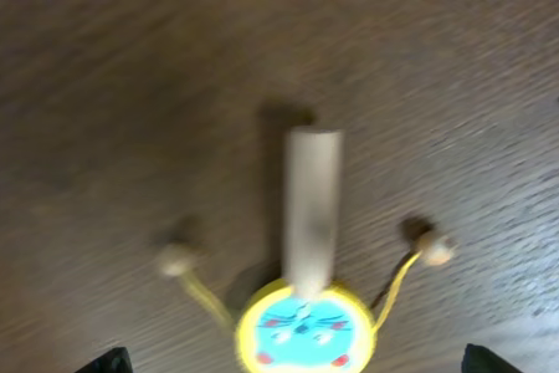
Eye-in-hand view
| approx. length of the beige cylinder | 5.7 cm. |
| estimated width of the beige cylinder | 1.8 cm. |
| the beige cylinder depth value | 12.8 cm. |
